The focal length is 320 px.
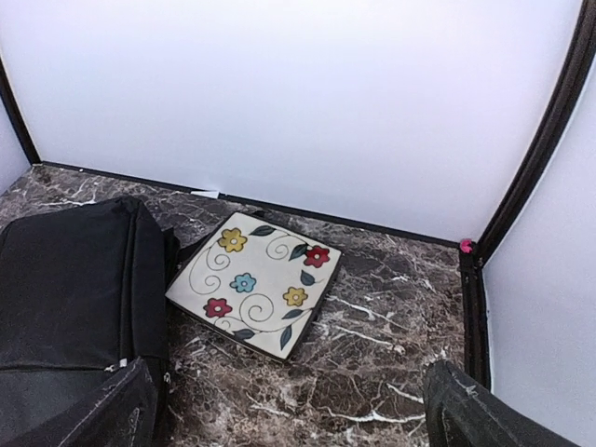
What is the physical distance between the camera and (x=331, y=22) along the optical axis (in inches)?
14.68

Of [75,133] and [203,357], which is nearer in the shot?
[203,357]

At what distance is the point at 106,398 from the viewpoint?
0.066 m

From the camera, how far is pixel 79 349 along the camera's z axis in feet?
0.936

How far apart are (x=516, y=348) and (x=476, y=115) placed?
0.352m

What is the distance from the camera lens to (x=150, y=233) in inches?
17.69

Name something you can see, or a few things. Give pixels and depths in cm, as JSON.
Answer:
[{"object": "bag", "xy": [65, 298], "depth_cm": 33.0}]

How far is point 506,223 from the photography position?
477 mm

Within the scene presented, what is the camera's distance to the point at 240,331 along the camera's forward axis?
40.7cm

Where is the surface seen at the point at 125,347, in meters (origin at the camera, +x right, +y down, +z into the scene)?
(-0.183, 0.138, 0.306)

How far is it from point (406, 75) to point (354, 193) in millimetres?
232

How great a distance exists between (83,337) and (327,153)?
44.9 centimetres

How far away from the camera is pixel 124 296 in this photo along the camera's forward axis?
35.2 cm

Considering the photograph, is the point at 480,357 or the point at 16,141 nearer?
the point at 480,357

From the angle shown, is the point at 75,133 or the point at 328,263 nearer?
the point at 328,263

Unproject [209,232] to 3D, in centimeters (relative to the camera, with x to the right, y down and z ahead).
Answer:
(-14.1, 1.5, 55.3)

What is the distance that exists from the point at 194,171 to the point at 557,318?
67.3 centimetres

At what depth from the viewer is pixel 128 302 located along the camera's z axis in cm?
34.9
